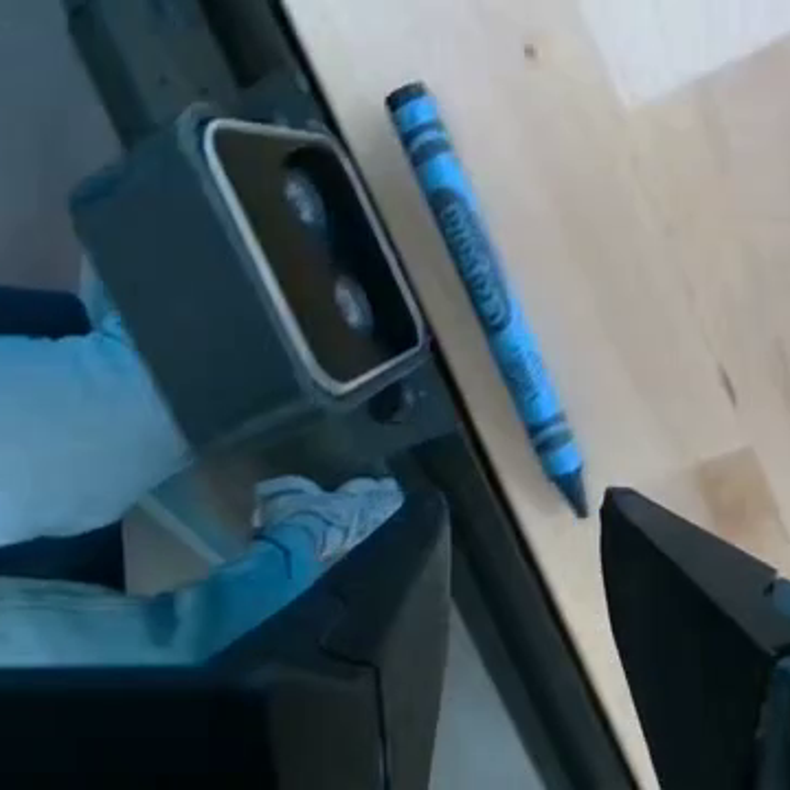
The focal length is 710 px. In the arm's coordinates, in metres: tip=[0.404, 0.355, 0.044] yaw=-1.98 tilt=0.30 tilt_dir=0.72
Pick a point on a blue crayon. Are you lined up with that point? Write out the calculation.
Blue crayon: at (490, 328)
Spot straight below the gripper: (570, 441)
Gap right in the picture ≈ -0.017 m
Gap up in the picture ≈ 0.023 m
Picture right, in the arm's axes = (cos(yaw), sin(yaw)) = (cos(-1.98), sin(-1.98)) = (-0.398, -0.917)
Picture up, in the arm's axes = (-sin(yaw), cos(yaw)) = (0.917, -0.398)
Move = gap right * picture right + gap up * picture up = -0.017 * (-0.398, -0.917) + 0.023 * (0.917, -0.398) = (0.028, 0.006) m
Target = tip + move = (0.404, 0.355) + (0.028, 0.006) = (0.432, 0.361) m
Distance to move = sqrt(0.028^2 + 0.006^2) = 0.029 m
Lined up (within 0.02 m)? 0.029 >= 0.02, so no
